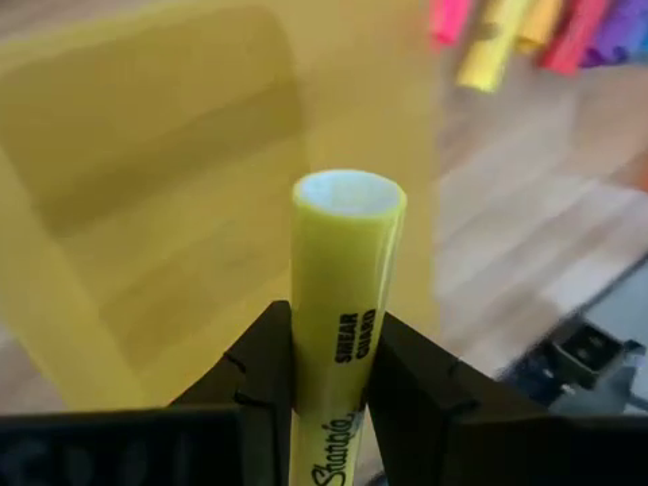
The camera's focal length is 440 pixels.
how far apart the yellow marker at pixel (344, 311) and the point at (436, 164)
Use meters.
0.185 m
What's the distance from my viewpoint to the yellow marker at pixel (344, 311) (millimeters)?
74 mm
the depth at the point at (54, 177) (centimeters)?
14.1 cm
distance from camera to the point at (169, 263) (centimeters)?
17.7 cm
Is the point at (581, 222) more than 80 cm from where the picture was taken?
no
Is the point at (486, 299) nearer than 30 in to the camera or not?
yes
